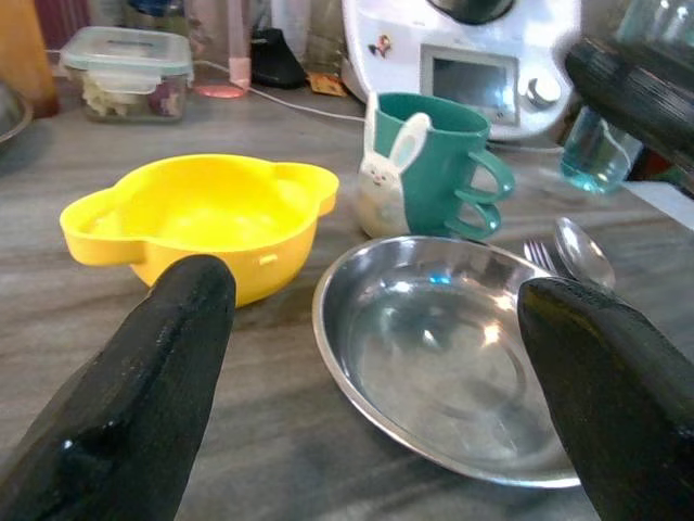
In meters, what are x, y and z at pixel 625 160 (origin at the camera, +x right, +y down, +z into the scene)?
(0.289, -0.105, 0.463)

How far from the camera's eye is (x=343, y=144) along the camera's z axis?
480 mm

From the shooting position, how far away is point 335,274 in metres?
0.238

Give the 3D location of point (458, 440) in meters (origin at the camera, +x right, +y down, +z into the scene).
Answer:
(0.048, 0.080, 0.197)

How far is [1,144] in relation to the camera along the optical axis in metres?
0.350

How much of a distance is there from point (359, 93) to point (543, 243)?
0.327 metres

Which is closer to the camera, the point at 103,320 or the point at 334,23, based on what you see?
the point at 103,320

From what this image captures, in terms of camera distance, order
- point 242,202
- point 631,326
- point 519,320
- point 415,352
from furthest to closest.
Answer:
point 242,202 → point 415,352 → point 519,320 → point 631,326

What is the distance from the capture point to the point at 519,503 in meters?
0.182

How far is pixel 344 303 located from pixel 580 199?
33.9 cm

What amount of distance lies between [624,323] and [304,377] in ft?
0.544

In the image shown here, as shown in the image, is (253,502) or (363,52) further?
(363,52)

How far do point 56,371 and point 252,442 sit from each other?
3.83 inches

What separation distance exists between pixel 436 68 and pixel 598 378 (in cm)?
50.2

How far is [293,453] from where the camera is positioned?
0.608 ft

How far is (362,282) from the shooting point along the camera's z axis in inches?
10.05

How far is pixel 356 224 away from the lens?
343 millimetres

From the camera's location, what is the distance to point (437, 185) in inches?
10.72

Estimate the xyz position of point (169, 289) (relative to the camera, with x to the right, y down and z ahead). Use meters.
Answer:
(-0.033, 0.005, 0.079)

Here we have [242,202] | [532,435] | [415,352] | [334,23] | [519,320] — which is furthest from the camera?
[334,23]

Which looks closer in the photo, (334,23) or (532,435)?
(532,435)

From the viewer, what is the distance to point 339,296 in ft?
0.781

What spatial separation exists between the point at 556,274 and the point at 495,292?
0.070 m
